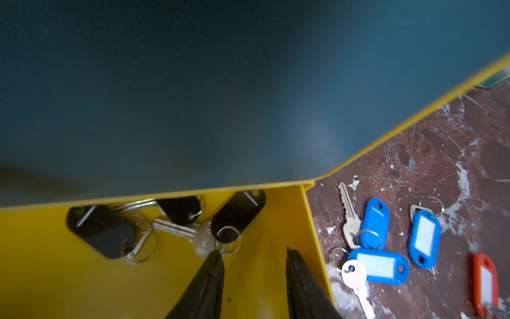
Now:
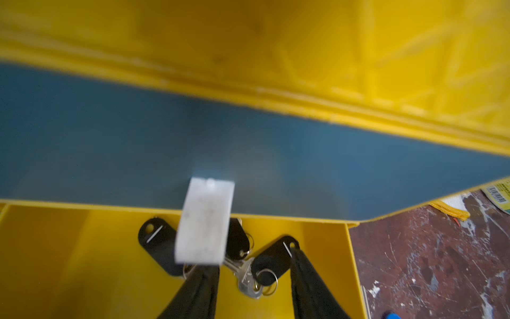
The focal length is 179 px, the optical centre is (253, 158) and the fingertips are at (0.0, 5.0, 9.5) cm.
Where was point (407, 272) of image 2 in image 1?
[385, 160]
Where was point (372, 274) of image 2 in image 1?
[350, 171]
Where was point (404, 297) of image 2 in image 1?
[384, 182]
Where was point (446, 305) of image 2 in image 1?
[424, 180]
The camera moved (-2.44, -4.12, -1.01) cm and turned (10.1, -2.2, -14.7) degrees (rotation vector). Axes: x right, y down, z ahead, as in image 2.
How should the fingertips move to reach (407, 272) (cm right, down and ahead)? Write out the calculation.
Same point in image 1: (385, 160)
Lens distortion: small, but non-square pixels can throw off triangulation
Depth ≈ 18.8 cm
Right of the camera ≈ 16.2 cm
Down from the camera ≈ 11.2 cm
Offset = (right, down, depth) - fingertips = (16.2, 11.2, 18.8) - (0.0, 5.0, 9.5) = (16.2, 6.2, 9.3) cm
Would closing now pinch that exact spot? no
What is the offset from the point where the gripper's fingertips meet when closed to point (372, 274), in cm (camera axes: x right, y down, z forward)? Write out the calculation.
Same point in image 1: (350, 171)
Lens distortion: small, but non-square pixels can throw off triangulation
Depth ≈ 17.7 cm
Right of the camera ≈ 11.7 cm
Down from the camera ≈ 10.8 cm
Offset = (right, down, depth) - fingertips = (11.7, 10.8, 17.7) - (0.0, 5.0, 9.5) = (11.7, 5.8, 8.2) cm
Would closing now pinch that exact spot? no
